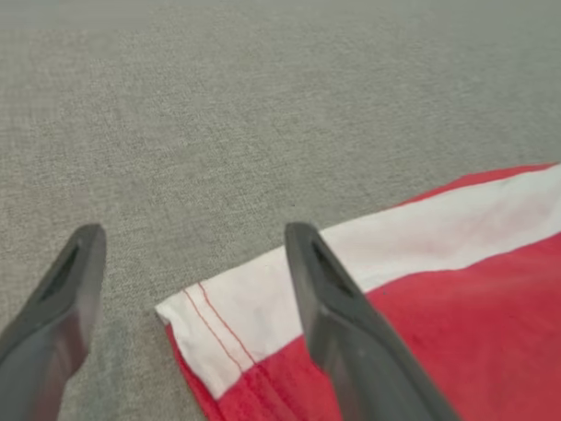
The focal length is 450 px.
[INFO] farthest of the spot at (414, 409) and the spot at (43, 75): The spot at (43, 75)
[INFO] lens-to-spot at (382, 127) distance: 240 millimetres
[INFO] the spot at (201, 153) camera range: 198 millimetres
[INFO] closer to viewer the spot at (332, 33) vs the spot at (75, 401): The spot at (75, 401)
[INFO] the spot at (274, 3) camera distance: 311 millimetres
